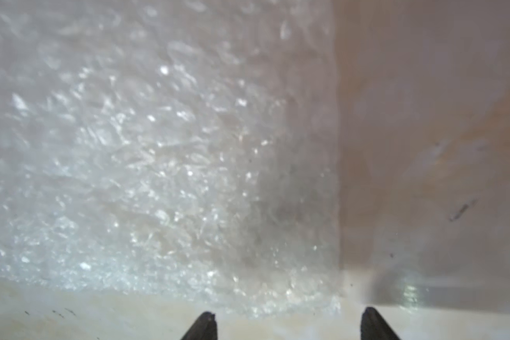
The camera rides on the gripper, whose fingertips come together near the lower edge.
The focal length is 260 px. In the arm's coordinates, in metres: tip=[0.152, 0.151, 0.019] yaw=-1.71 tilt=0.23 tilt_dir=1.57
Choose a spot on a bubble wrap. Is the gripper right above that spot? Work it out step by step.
Bubble wrap: pixel (130, 105)
Going straight down, the gripper lands at: (300, 287)
Gap right in the image ≈ -0.054 m
Gap up in the image ≈ 0.069 m
Image right, in the arm's axes = (cos(yaw), sin(yaw)) = (cos(-1.71), sin(-1.71)) = (-0.139, -0.990)
Image up, in the arm's axes = (-sin(yaw), cos(yaw)) = (0.990, -0.139)
Move = gap right × image right + gap up × image up = -0.054 × (-0.139, -0.990) + 0.069 × (0.990, -0.139) = (0.076, 0.044) m
New position = tip + move = (0.152, 0.151) + (0.076, 0.044) = (0.228, 0.195) m
Distance to move = √(0.076² + 0.044²) = 0.088 m
Lined up (within 0.02 m)? 0.088 ≥ 0.02, so no
